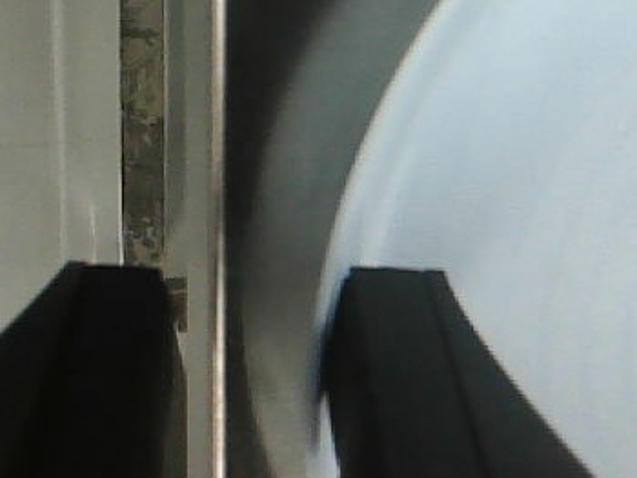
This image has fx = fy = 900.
distance camera to the spot at pixel (368, 49):
12.2 cm.
the spot at pixel (617, 277) → the spot at pixel (586, 231) length:
0.9 cm.
camera proximity the spot at pixel (68, 46) vs the spot at pixel (617, 277):
The spot at pixel (617, 277).
nearer of the spot at pixel (377, 388) and the spot at pixel (563, 302):
The spot at pixel (377, 388).
the spot at pixel (366, 448) distance to camera:
8.7 cm.
